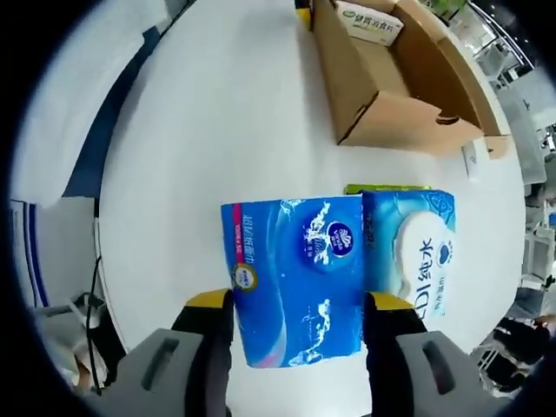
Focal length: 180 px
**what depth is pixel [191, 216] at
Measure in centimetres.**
I'd estimate 16.4 cm.

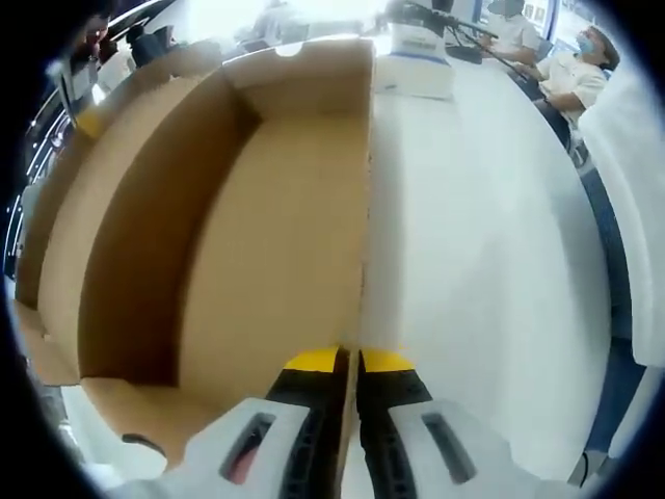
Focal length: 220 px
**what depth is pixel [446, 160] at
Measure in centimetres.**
I'd estimate 17.5 cm.

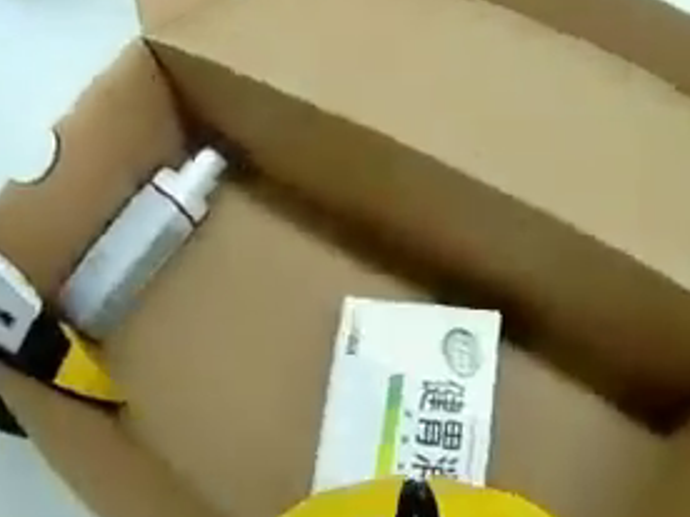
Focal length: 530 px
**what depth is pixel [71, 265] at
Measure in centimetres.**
I'd estimate 24.0 cm.

